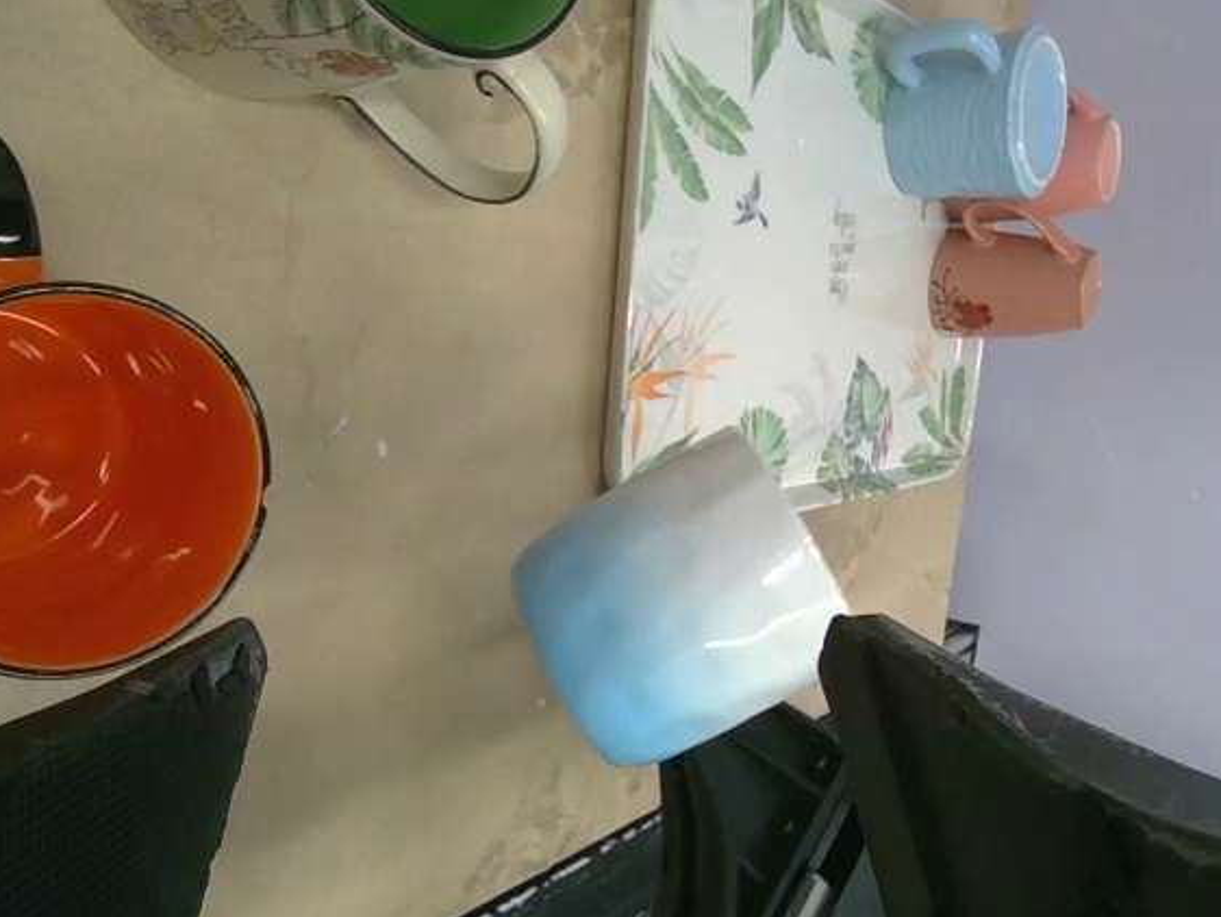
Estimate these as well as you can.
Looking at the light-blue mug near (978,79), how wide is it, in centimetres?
11.2
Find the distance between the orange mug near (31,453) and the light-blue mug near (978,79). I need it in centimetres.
53.3
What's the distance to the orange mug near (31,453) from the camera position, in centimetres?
26.7
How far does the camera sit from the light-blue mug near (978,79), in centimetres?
55.3
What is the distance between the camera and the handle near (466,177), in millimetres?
323
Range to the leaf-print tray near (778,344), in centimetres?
55.3
